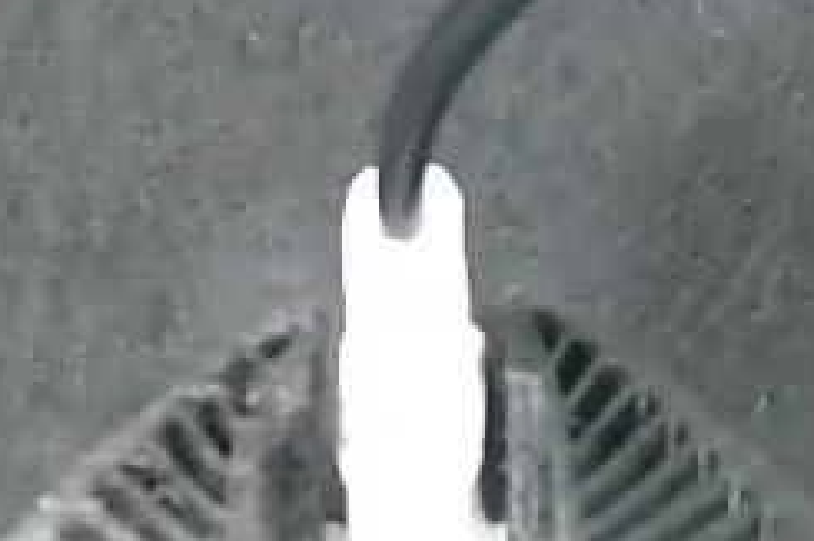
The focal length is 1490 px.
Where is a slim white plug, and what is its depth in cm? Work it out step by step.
Location: (407, 472)
Edges: (337, 411), (486, 411)
Size in the image = 486 - 337 = 149 px
Actual size: about 1.2 cm
Depth = focal length * actual size / size in the image = 1490 * 1.2 / 149 = 12.0 cm
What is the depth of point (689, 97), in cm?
16.8
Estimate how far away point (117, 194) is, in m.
0.165
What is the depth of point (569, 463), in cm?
11.0
